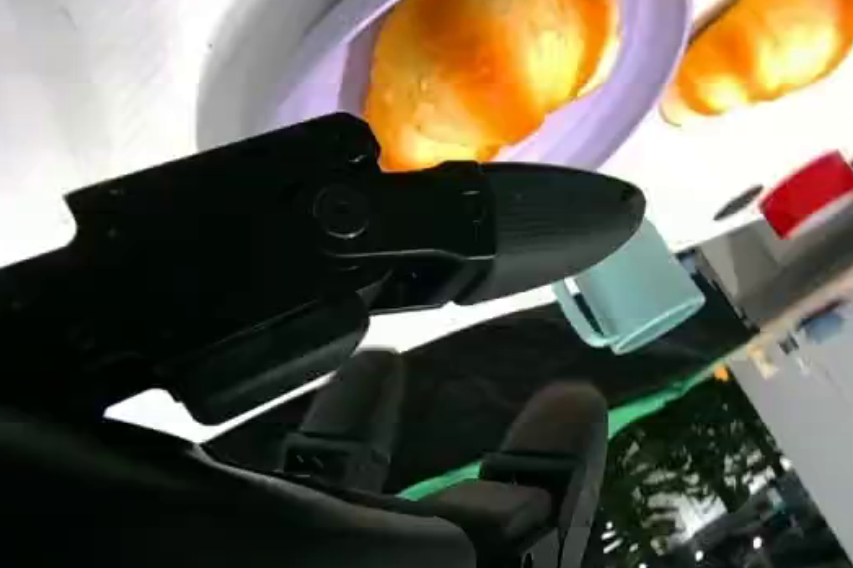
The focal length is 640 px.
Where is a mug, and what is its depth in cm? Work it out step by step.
Location: (640, 292)
Opposite edges: (576, 332), (677, 261)
Size in the image = √((677 - 576)² + (332 - 261)²) = 123 px
Real size ≈ 9.2 cm
Depth = focal length · real size / size in the image = 640 · 9.2 / 123 = 47.9 cm
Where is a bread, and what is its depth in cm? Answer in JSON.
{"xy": [477, 56], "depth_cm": 19.0}
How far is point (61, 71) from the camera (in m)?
0.171
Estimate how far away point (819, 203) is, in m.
0.654
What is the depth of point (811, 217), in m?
0.671
